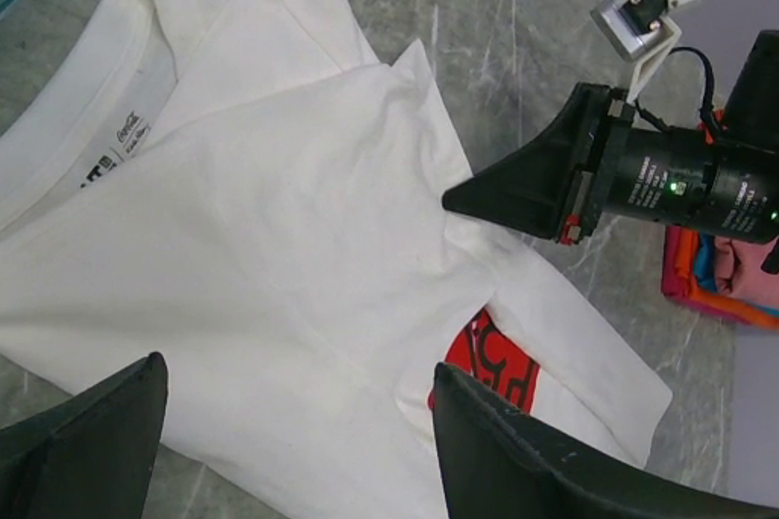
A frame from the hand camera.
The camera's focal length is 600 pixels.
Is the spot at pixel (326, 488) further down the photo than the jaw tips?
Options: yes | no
yes
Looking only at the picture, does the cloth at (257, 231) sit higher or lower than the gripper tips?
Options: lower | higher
higher
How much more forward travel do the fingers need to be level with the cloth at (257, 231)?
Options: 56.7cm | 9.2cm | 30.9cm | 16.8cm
16.8cm
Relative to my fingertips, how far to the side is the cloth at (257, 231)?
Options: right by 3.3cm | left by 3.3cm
left by 3.3cm
